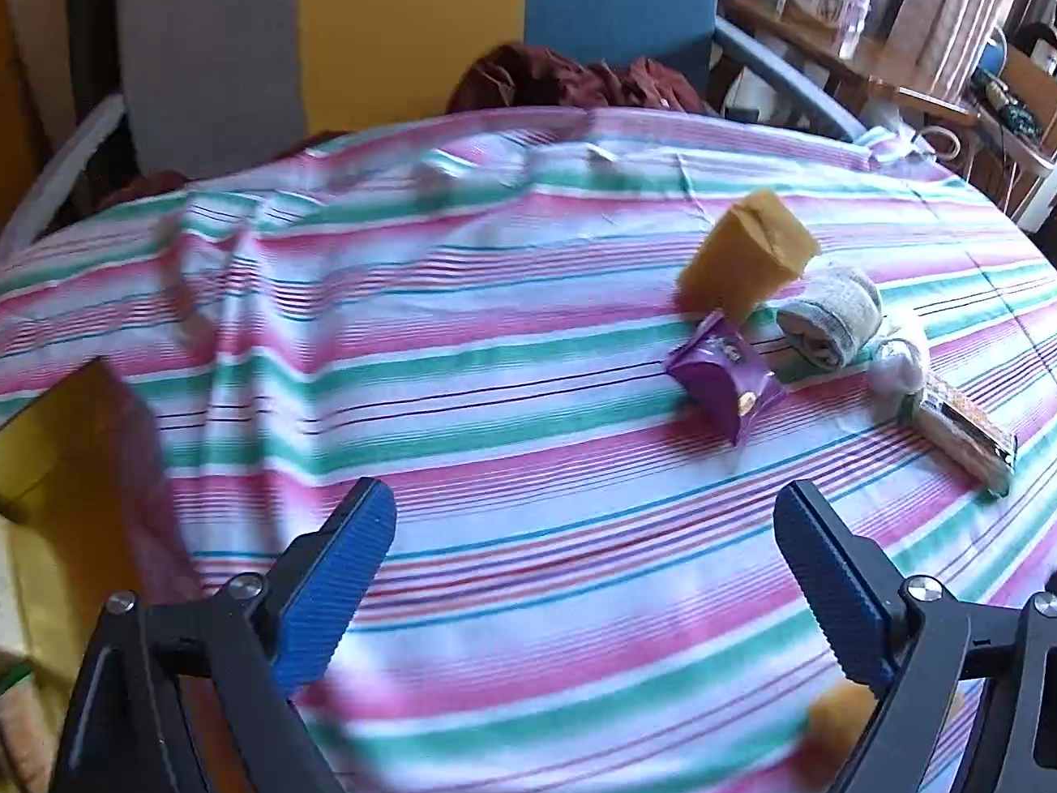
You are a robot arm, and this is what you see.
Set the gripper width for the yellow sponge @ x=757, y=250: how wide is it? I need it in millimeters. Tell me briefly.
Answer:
The estimated width of the yellow sponge @ x=757, y=250 is 52 millimeters.
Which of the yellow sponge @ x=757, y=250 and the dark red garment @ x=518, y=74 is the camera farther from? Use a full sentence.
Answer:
Between the yellow sponge @ x=757, y=250 and the dark red garment @ x=518, y=74, the one lying at greater depth is the dark red garment.
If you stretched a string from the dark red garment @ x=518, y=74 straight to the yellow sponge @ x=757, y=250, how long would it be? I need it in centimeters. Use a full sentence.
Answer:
From the dark red garment @ x=518, y=74 to the yellow sponge @ x=757, y=250 it is 42.3 centimeters.
